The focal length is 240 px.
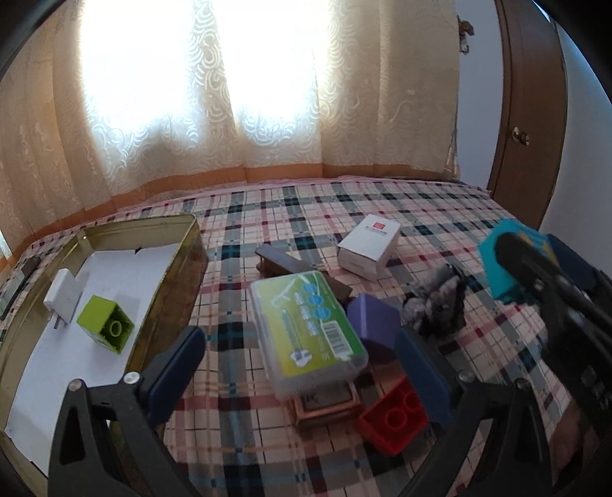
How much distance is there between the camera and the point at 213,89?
0.882 feet

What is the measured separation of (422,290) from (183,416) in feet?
0.584

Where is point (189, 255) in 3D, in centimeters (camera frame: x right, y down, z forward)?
(-9.5, -0.5, 18.7)

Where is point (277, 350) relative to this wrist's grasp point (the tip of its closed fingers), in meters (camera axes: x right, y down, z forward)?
(-0.011, 0.010, -0.018)

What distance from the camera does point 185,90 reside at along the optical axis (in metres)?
0.261

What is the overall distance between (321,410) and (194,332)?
3.12 inches

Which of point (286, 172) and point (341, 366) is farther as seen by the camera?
point (286, 172)

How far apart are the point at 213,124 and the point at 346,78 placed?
23.7 cm

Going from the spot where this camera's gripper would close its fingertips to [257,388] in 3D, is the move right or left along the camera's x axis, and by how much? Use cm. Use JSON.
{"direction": "left", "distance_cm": 2.7}

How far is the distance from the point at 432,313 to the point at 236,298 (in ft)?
0.509

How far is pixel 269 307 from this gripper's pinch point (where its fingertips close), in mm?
19

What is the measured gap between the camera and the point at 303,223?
0.296 metres

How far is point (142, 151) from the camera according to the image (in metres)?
0.324

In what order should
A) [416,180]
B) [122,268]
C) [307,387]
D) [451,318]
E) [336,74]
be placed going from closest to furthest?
[307,387]
[451,318]
[122,268]
[336,74]
[416,180]

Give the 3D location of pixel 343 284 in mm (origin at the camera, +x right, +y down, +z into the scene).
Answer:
(34, 17, 176)

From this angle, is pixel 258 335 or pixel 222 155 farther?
pixel 222 155

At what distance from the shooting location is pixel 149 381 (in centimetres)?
6.1

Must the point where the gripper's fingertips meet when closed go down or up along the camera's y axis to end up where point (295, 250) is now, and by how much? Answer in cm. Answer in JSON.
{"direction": "up", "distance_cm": 4.7}

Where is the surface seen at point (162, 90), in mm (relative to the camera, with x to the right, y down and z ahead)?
(-223, -279, 256)

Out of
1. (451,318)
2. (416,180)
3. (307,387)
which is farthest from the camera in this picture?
(416,180)

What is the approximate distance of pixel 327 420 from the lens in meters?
0.109

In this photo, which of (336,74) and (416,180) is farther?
(416,180)

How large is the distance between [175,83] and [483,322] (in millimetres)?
509

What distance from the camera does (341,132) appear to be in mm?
373

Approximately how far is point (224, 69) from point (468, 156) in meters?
0.656

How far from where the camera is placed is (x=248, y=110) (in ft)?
1.039

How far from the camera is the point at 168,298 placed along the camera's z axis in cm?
14.4
